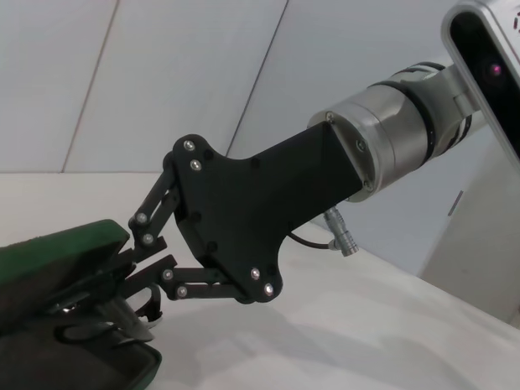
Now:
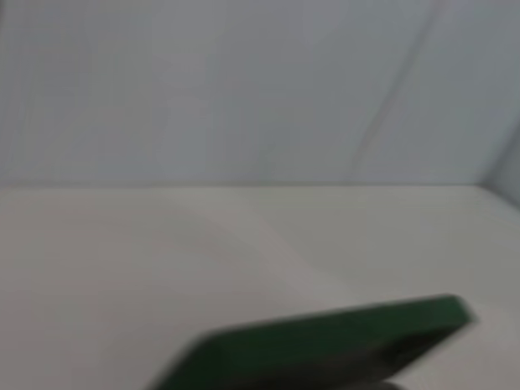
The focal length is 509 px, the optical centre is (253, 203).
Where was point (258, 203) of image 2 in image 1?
out of view
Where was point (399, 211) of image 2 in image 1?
[115, 195]
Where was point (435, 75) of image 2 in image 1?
[134, 67]
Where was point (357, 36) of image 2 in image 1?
[34, 20]
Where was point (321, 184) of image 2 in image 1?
[27, 173]
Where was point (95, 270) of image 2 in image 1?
out of view
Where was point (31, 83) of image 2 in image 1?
out of view
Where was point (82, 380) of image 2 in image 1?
out of view
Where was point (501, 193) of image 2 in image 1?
hidden
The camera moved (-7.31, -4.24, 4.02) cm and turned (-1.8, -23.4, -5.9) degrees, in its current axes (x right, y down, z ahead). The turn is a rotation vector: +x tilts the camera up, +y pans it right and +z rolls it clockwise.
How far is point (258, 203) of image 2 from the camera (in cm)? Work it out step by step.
Match in image 1: out of view, so can't triangulate
Estimated depth ≈ 46.1 cm
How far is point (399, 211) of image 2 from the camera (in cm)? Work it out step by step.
Match in image 1: (115, 195)
Lens distortion: small
With the camera's turn undone = (115, 195) rotated by (1.8, 23.4, 5.9) degrees = (329, 176)
Disparity in x = 329 - 399 = -70 px
Pixels from centre = 329 - 253 = 76 px
Depth = (focal length · move right - pixels from centre · move ahead) / disparity = (509 · (-7.31) - 76 · 4.02) / (-70) = (-3720.79 - 305.52) / (-70) = -4026.31 / (-70) = 57.5 cm
